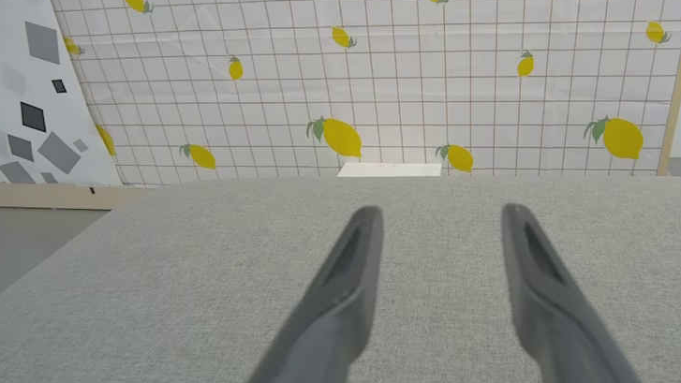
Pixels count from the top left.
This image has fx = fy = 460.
* **the surface at <660, 195> z-depth (cm):** 37.0
* **camera-nearest of the surface at <74, 343> and the lemon-patterned panel seen at <388, 55>:** surface at <74, 343>
* **lens-to-surface at <506, 51> distance (cm):** 83.9
* **the surface at <451, 113> camera depth (cm):** 92.8
* **measured depth of the surface at <70, 220> (cm):** 134.8
* **straight-line distance the surface at <46, 66> to the lemon-patterned panel seen at <388, 55> (cm):** 79.1
* **d(the surface at <506, 51>, the surface at <74, 343>) (cm):** 80.0
